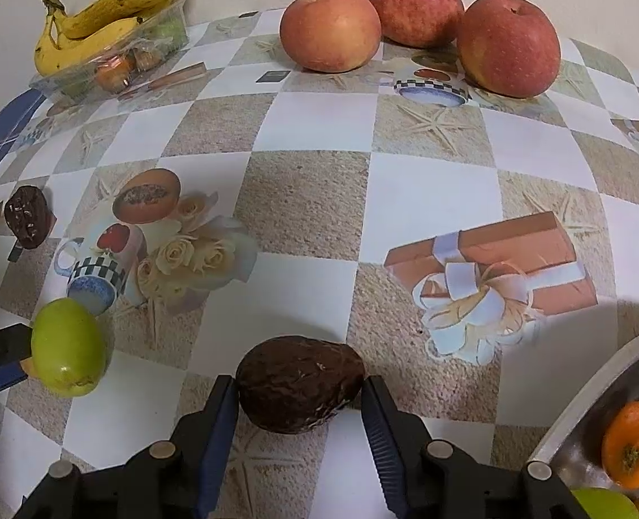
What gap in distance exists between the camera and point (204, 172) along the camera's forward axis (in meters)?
0.19

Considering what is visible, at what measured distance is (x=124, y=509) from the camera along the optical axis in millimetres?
49

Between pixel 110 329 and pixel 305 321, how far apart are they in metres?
0.10

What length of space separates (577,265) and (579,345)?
0.04 m

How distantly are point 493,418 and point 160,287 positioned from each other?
6.55 inches

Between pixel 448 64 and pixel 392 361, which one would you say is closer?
pixel 392 361

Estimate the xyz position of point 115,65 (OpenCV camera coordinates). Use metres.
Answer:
(-0.194, -0.199, 0.260)

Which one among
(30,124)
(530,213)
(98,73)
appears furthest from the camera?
(30,124)

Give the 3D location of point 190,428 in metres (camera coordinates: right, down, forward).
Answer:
(-0.035, 0.046, 0.083)

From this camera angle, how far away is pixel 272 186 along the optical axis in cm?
17.9

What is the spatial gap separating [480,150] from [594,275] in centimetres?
9.0

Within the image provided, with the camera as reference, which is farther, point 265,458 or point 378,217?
point 378,217

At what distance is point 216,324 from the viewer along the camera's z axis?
0.493 feet

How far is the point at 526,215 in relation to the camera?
149mm

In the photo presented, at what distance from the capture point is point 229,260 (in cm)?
16.4

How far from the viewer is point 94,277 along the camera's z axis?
0.17 meters

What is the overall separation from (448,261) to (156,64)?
0.34m

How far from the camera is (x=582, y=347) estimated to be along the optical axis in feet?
0.39

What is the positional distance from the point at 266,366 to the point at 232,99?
0.647 ft

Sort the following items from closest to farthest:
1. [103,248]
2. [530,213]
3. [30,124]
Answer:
[530,213], [103,248], [30,124]

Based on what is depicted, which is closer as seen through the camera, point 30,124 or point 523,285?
point 523,285

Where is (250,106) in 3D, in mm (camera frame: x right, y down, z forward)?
(-45, -106, 217)

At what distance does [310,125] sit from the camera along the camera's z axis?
197 millimetres
